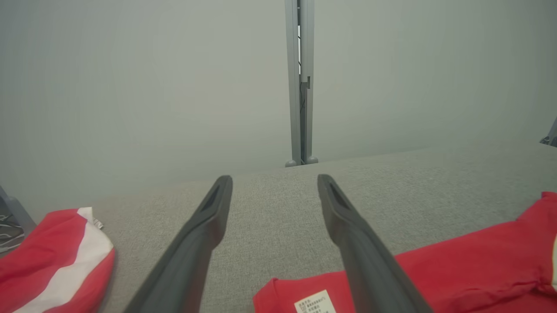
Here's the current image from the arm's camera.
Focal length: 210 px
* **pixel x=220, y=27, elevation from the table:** 292 millimetres
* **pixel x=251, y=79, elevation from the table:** 163 millimetres
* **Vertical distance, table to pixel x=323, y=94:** 99 millimetres
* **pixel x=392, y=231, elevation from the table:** 0 millimetres
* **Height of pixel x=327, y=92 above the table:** 104 millimetres
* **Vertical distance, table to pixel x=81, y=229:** 32 millimetres
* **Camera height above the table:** 179 millimetres
